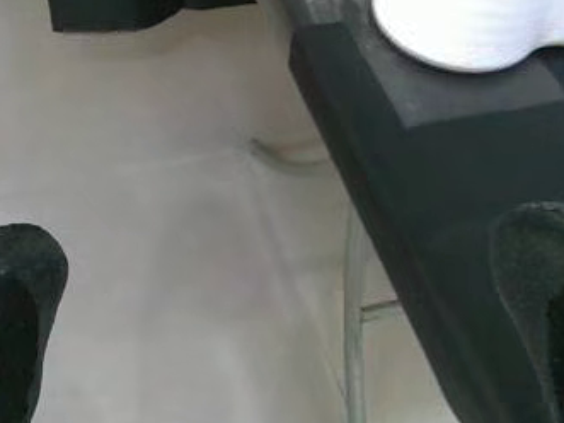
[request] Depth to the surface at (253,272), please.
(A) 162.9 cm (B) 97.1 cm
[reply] (B)
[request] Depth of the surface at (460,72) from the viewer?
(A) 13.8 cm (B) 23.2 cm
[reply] (B)
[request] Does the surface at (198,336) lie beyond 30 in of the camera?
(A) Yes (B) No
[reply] (A)
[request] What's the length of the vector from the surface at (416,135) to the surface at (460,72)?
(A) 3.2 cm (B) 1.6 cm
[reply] (A)
